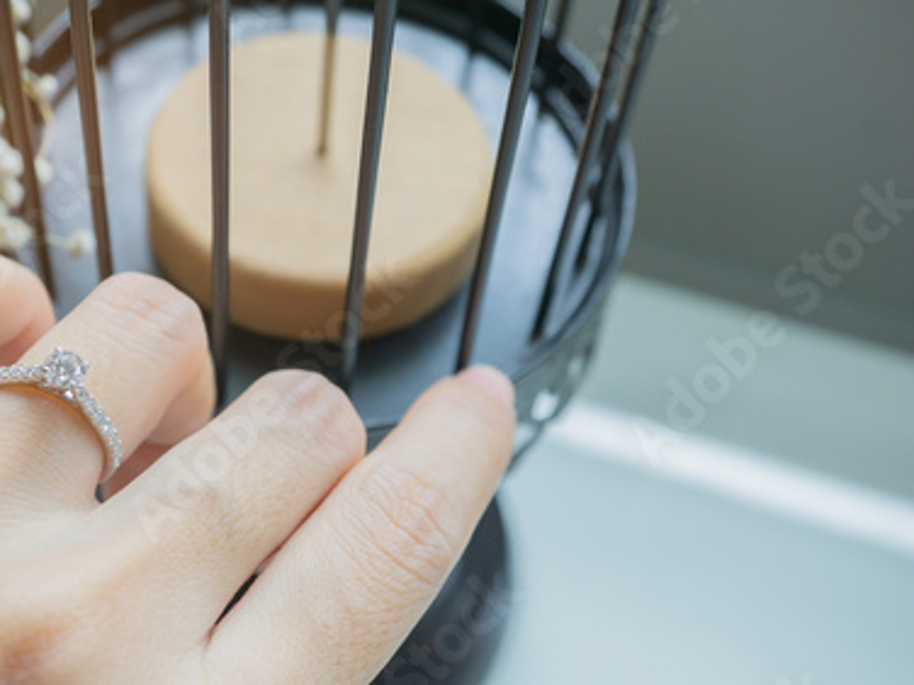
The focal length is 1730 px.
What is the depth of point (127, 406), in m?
0.248
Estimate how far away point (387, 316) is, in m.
0.298
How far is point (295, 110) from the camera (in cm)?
32.1
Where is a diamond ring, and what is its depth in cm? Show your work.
Position in the image: (66, 389)
Edges: (13, 365), (120, 436)
Span in pixels = √((120 - 13)² + (436 - 365)²) = 128 px
True span ≈ 1.8 cm
Depth = focal length × true span / span in pixels = 1730 × 1.8 / 128 = 24.3 cm
